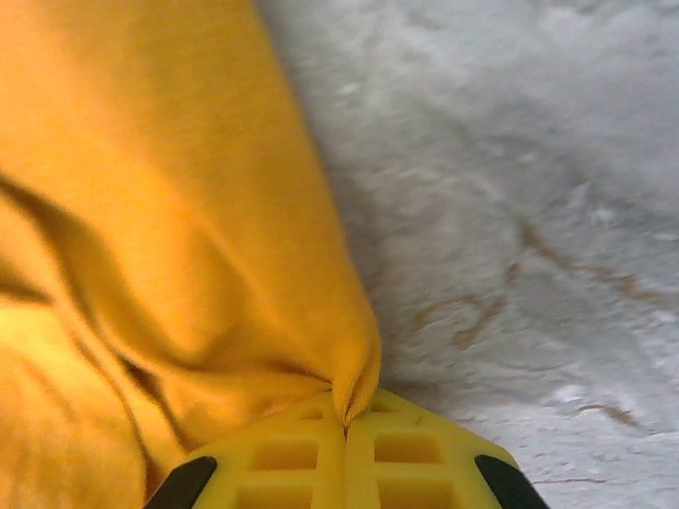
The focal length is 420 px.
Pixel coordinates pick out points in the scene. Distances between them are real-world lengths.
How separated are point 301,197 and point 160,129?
24mm

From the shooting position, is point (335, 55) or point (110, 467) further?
point (110, 467)

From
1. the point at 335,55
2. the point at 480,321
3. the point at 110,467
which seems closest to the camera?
the point at 335,55

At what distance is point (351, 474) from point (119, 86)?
2.62 inches

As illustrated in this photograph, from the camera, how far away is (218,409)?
0.306 feet

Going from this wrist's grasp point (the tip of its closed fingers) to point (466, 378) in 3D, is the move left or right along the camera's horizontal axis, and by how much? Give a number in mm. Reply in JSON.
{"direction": "right", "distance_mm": 25}

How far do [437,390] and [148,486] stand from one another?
8.4cm

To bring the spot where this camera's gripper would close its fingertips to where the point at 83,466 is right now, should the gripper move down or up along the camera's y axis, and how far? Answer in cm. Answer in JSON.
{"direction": "down", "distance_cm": 2.2}

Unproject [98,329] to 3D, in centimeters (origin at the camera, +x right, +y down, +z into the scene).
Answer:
(-5.2, 1.6, 8.7)

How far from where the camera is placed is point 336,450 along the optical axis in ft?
0.217

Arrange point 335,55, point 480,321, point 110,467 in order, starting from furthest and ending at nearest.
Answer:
1. point 110,467
2. point 480,321
3. point 335,55

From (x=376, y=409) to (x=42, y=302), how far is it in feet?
0.240

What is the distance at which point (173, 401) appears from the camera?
96mm

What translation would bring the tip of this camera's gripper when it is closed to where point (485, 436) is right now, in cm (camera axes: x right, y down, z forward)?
(3.3, 0.8, 0.4)

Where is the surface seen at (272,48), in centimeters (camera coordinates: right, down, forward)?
(-1.0, -2.9, 5.7)

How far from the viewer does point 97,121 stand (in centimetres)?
6.5

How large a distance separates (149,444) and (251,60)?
96 mm

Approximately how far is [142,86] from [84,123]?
13 mm

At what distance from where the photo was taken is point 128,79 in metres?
0.061

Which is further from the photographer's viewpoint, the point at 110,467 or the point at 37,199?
the point at 110,467

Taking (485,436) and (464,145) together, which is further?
(485,436)

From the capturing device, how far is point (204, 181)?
0.067 meters

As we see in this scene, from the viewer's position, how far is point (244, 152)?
64mm

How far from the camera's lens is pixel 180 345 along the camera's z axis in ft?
0.278

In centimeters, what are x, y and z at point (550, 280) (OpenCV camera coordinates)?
(3.6, 0.4, 7.1)

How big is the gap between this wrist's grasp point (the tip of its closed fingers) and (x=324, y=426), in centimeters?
2.1

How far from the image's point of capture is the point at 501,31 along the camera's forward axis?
5.2cm
